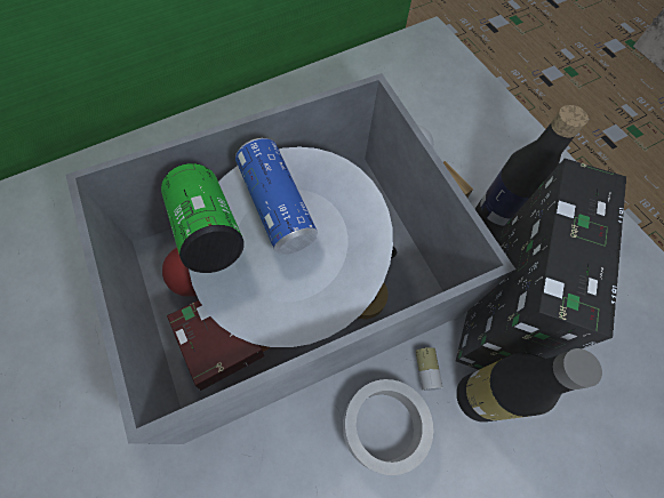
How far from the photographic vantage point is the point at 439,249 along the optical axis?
56.7cm

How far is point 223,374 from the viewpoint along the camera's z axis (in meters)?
0.47

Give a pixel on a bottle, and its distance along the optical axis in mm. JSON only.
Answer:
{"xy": [529, 169], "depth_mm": 511}

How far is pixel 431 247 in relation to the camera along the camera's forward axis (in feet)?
1.93

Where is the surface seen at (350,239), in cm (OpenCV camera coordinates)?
(2.2, -1.2, 50.2)

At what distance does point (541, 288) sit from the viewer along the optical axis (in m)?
0.37

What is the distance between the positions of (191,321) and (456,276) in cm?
33.2

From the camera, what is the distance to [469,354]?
0.52 metres

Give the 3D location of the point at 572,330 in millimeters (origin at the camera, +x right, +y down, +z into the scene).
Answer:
(205, 70, 366)

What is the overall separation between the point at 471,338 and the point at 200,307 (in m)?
0.33

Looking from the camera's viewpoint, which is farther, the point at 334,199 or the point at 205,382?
the point at 334,199

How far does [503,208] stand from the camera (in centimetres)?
57.8

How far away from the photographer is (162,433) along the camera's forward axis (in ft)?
1.27

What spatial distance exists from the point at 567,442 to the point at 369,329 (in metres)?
0.33

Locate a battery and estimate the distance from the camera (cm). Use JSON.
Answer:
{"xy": [429, 369], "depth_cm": 53.7}

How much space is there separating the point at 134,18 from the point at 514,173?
612 mm

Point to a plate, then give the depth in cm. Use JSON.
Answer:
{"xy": [310, 274], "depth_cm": 49.7}

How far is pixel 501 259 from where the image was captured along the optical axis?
445mm

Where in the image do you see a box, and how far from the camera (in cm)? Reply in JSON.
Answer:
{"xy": [209, 346], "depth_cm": 46.9}

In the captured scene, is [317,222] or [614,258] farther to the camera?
[317,222]
